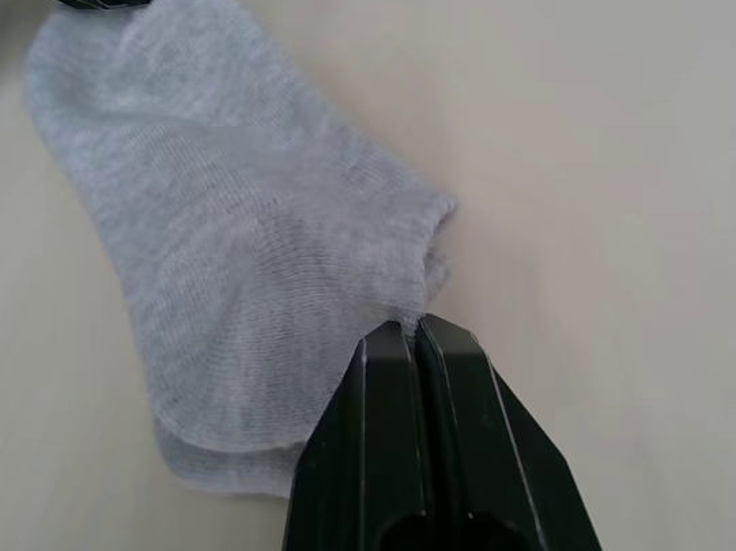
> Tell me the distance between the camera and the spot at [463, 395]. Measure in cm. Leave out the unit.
6.8
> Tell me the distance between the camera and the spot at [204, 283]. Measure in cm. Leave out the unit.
13.1
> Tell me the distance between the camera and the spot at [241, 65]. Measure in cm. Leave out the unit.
17.0
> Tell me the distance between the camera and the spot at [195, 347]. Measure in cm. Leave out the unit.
12.6
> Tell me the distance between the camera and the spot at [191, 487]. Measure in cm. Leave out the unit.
12.5
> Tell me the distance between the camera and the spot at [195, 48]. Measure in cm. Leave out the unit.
17.6
